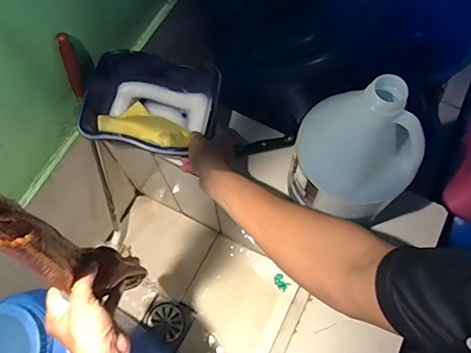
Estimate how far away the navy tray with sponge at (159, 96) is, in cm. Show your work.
Opposite edges: (85, 87), (214, 114)
True size: about 21.6 cm
Size in pixels = sqrt((214 - 85)^2 + (114 - 87)^2) = 132 px
Focal length: about 410 px
Depth = focal length * true size / size in pixels = 410 * 21.6 / 132 = 67.1 cm
